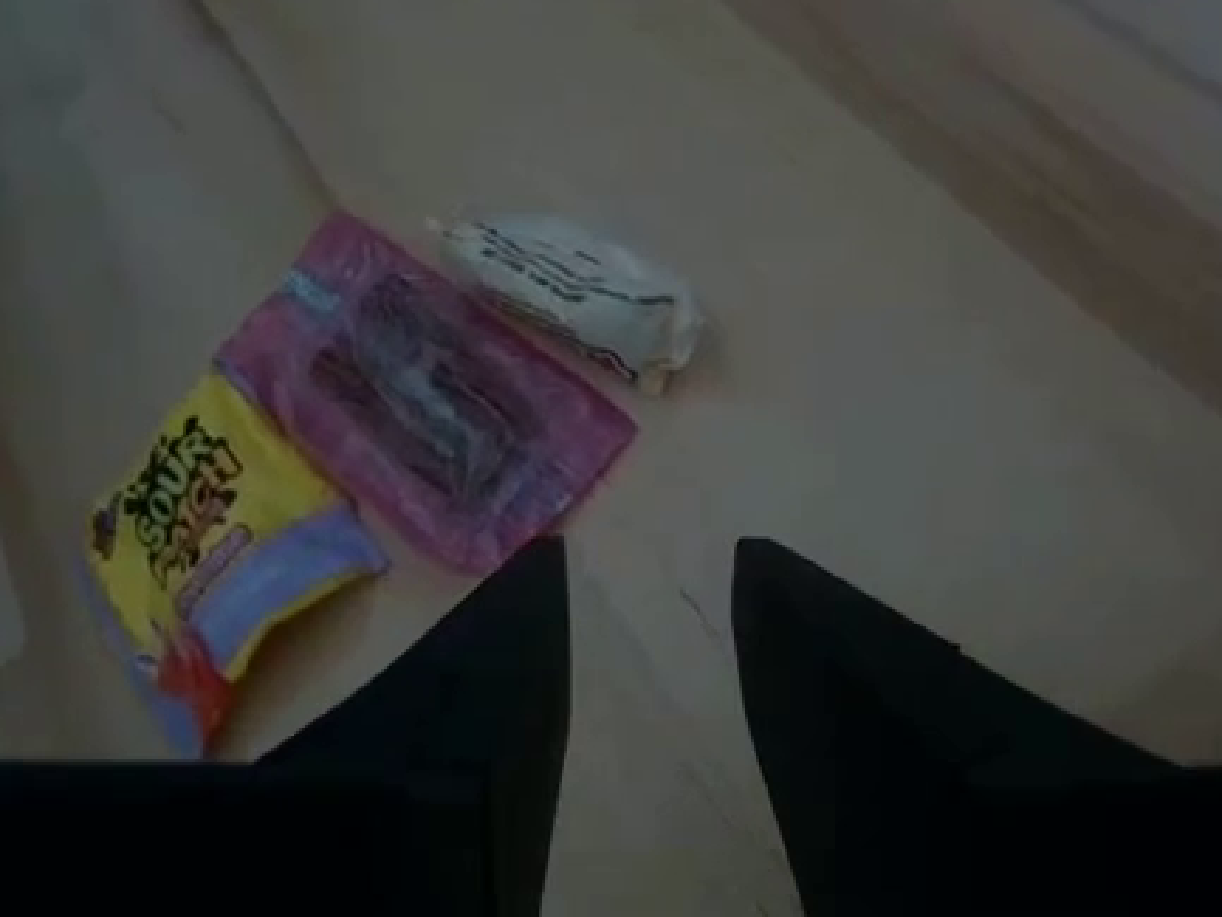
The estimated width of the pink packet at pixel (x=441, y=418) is 5.4 centimetres.
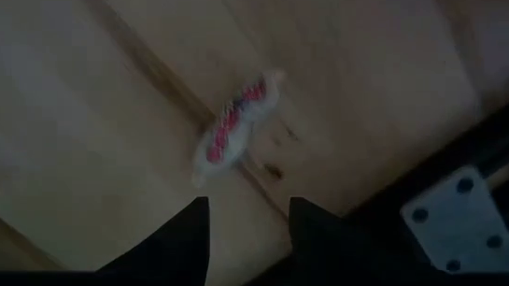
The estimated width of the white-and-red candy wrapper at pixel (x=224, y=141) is 2.0 centimetres.
